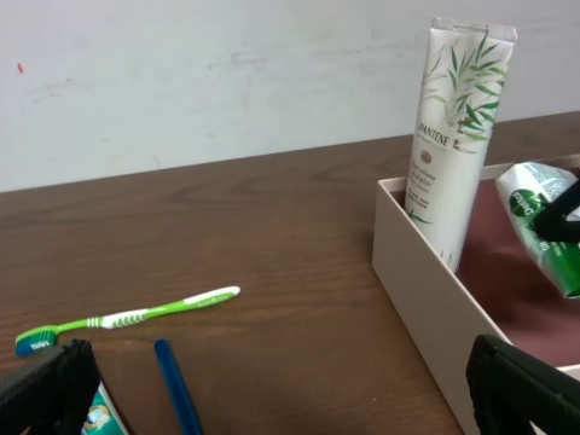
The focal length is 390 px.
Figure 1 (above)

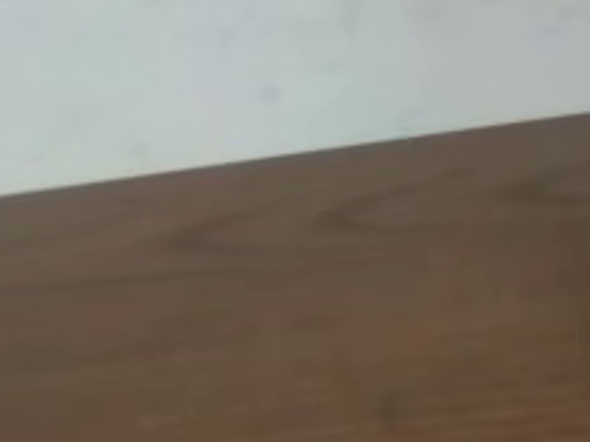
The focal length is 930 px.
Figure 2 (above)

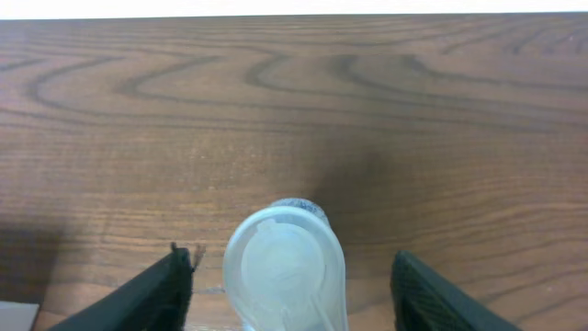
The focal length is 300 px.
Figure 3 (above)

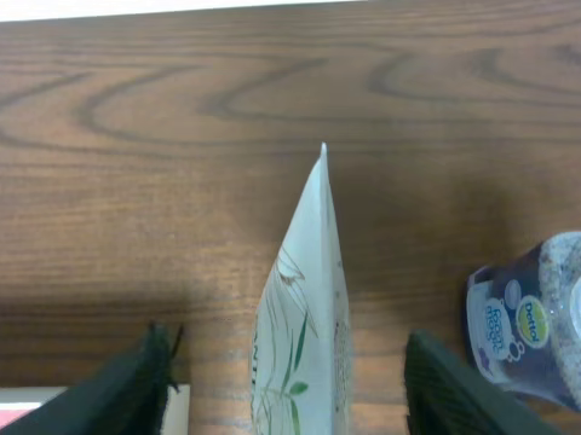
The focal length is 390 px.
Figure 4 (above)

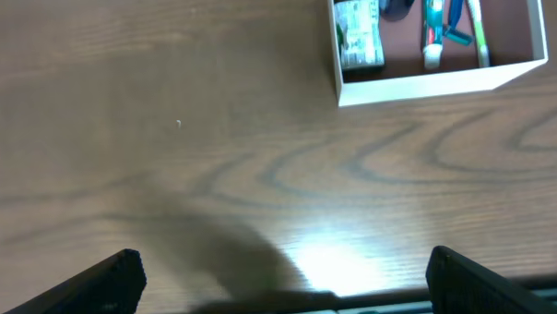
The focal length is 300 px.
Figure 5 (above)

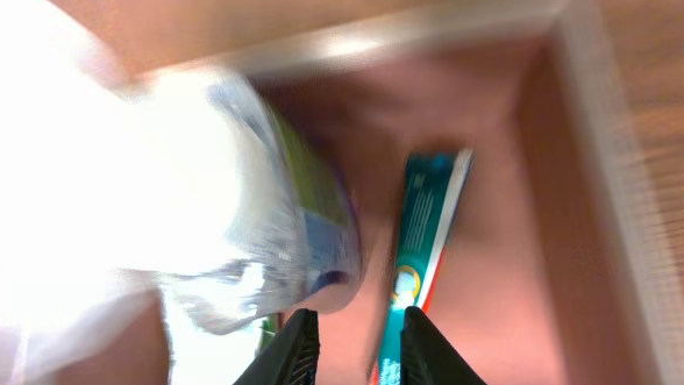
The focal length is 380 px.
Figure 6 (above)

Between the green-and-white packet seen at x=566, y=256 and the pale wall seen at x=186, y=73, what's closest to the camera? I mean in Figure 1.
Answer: Looks like the green-and-white packet.
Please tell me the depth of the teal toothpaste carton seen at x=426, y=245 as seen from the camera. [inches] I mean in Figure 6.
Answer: I'd say 7.0 inches.
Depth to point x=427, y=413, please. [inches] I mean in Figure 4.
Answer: Roughly 3.1 inches from the viewpoint.
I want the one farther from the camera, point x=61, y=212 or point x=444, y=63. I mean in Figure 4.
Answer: Point x=444, y=63 is further away.
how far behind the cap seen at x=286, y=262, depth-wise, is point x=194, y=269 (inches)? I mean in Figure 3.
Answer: Looks like 6.1 inches.
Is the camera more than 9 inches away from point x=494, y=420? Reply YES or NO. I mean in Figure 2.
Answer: YES.
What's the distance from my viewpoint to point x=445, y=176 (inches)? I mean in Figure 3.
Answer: Around 10.3 inches.
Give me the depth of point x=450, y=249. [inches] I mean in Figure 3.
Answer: Looks like 9.4 inches.
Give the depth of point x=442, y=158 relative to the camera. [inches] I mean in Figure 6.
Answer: Around 7.5 inches.
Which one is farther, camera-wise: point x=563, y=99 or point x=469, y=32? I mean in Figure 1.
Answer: Point x=563, y=99.
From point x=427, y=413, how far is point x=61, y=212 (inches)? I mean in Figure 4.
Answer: It's about 11.3 inches.
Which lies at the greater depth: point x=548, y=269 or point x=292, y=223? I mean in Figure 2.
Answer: That's point x=292, y=223.
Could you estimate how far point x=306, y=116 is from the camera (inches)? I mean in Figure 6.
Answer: Roughly 6.6 inches.
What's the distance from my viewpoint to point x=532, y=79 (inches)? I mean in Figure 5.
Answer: 14.1 inches.
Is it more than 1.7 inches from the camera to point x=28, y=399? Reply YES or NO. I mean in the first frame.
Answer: YES.
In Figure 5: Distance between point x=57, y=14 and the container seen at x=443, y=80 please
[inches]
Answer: I'd say 22.1 inches.
